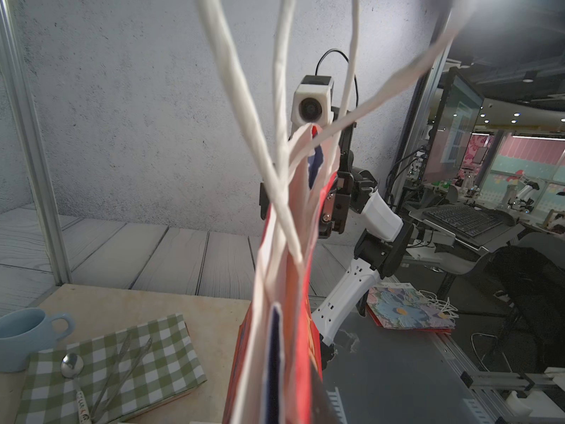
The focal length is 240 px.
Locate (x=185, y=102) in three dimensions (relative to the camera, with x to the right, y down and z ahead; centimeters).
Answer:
(-25.4, -26.4, 62.4)

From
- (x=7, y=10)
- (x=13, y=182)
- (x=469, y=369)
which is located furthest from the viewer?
(x=469, y=369)

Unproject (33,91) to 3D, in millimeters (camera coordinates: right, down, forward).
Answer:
(-611, -275, 575)

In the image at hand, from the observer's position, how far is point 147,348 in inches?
21.72

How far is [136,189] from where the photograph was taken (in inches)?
26.85

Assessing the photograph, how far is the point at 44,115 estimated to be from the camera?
1.948 feet

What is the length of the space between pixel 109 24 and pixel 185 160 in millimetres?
315

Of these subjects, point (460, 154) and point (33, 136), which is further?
point (460, 154)

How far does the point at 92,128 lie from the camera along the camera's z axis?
24.30 inches

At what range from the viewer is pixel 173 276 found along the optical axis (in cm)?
77.4

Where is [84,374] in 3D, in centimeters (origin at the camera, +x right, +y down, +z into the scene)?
(-42.3, 32.3, 47.2)

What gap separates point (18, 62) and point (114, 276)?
1.844 feet

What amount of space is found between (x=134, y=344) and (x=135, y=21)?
0.714 m

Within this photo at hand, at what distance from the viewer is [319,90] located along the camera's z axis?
217mm

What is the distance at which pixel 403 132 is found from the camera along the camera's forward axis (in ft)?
2.310

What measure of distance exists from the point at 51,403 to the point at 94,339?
13.5 centimetres

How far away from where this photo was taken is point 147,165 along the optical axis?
0.663 m

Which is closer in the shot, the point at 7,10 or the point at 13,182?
the point at 7,10

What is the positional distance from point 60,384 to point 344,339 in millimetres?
693

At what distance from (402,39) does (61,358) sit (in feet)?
3.469

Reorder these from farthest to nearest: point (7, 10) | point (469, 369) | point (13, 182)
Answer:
point (469, 369), point (13, 182), point (7, 10)

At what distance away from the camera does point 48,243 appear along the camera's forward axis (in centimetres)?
66.5

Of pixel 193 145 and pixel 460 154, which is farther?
pixel 460 154
